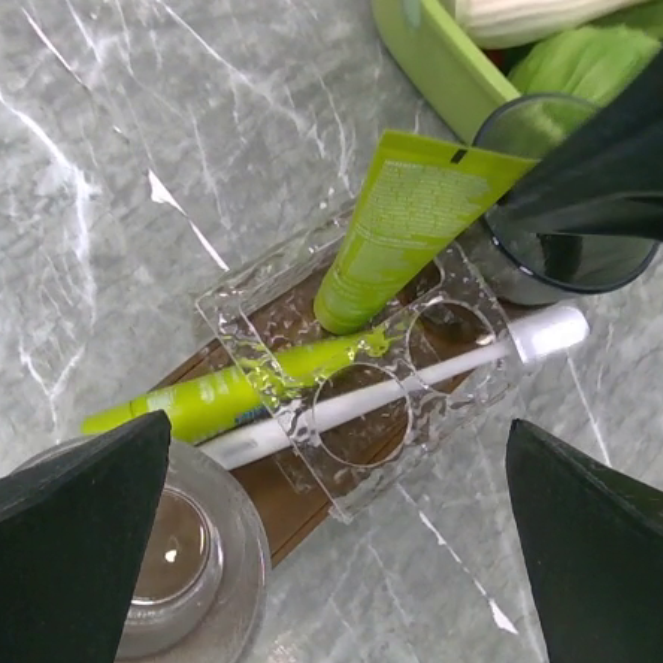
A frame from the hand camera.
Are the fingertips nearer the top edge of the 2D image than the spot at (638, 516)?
yes

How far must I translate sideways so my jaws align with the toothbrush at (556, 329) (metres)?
right 0.078 m

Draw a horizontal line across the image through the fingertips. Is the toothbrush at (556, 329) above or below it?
above

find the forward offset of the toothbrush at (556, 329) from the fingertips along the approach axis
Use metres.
0.067 m

